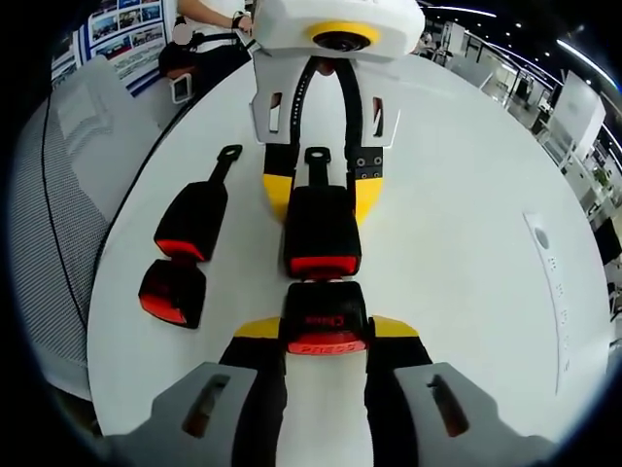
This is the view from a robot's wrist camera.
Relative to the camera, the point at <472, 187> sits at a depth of 21.4 cm.
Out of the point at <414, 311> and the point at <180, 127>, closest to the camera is the point at <414, 311>.
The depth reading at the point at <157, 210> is 18.1 cm.
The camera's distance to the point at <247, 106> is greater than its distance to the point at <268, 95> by 20.8 cm.
